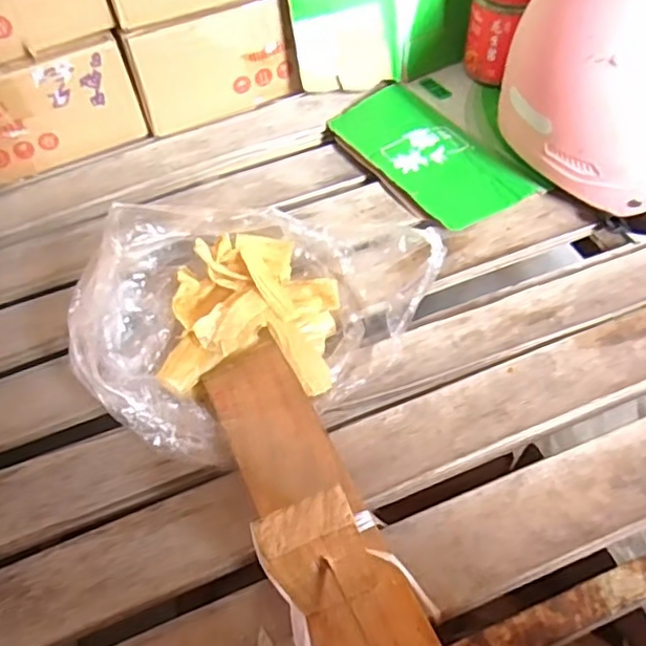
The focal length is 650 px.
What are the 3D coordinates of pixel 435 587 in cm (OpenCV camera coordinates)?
(6.4, 15.1, 36.8)

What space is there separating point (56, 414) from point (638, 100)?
493 millimetres

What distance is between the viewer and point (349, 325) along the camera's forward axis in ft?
1.567

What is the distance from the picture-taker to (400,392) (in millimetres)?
453

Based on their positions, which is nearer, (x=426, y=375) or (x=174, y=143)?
(x=426, y=375)

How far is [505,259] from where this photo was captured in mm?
527

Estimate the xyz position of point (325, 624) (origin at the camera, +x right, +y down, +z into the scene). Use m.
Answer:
(0.001, 0.160, 0.342)

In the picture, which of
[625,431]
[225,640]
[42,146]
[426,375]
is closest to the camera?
[225,640]

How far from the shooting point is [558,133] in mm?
507

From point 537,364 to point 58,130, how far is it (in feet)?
1.599

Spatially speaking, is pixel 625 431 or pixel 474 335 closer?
pixel 625 431

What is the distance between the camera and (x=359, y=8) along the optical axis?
2.008 feet

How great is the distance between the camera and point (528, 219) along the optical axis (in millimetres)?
548

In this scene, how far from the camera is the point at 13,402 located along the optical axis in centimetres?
48.5

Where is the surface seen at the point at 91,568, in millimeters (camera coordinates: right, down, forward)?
(-142, 151, 396)

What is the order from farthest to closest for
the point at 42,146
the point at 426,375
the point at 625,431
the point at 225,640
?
the point at 42,146, the point at 426,375, the point at 625,431, the point at 225,640

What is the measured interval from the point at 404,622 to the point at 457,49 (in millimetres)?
556

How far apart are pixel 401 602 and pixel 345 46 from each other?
1.675 feet

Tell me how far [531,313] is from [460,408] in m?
0.102

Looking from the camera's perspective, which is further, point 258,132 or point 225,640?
point 258,132

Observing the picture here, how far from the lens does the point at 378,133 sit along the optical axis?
61.4 cm

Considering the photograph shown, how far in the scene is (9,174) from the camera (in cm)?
63.6

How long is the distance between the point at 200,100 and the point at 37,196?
7.38 inches
